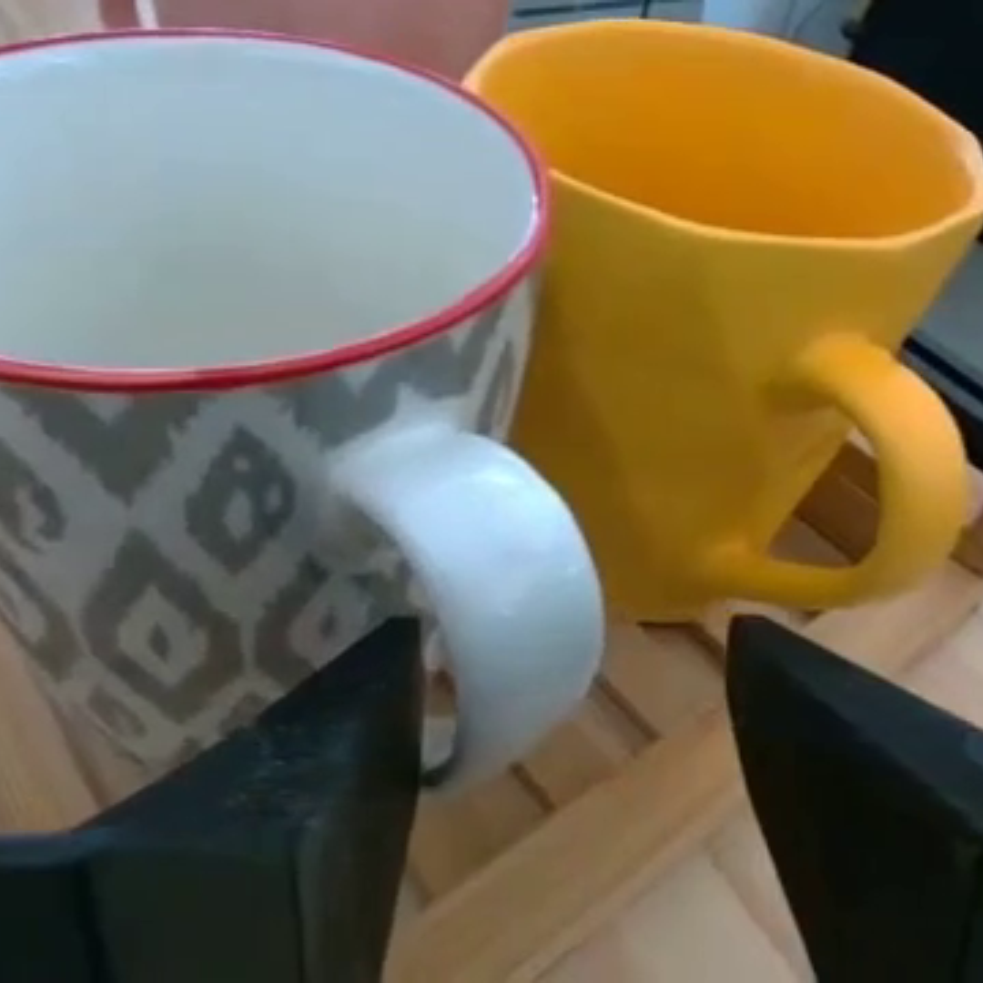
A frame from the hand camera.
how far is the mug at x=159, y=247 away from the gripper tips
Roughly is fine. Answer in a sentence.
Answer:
It's 0.09 m.
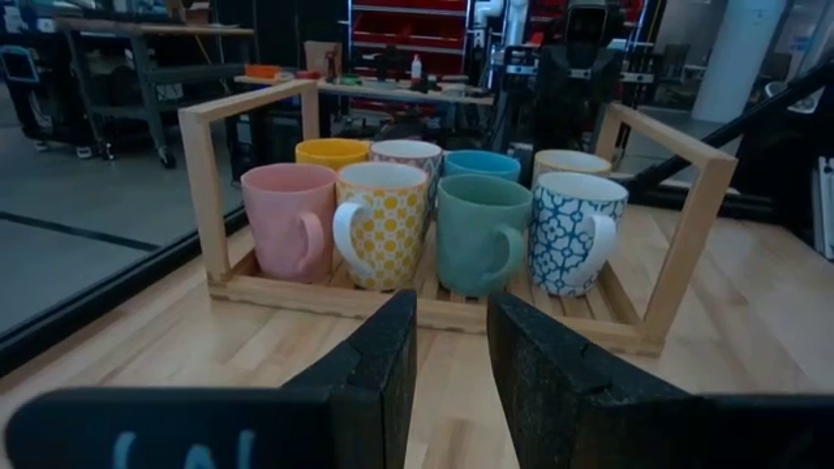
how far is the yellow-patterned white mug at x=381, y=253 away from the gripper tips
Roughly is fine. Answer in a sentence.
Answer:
It's 0.27 m.
